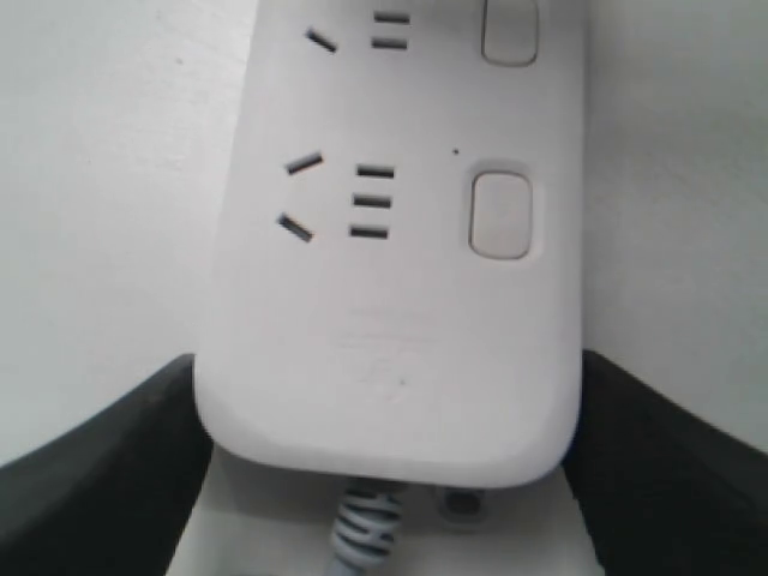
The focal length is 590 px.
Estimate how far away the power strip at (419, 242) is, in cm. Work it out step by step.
Actual size ≈ 7.1 cm
Edges: (218, 241), (580, 244)
Apparent size = √((580 − 218)² + (244 − 241)²) = 362 px
Depth = focal length × actual size ÷ apparent size = 590 × 7.1 ÷ 362 = 11.6 cm
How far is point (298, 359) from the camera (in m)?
0.106
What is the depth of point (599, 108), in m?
0.154
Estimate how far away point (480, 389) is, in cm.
10.4
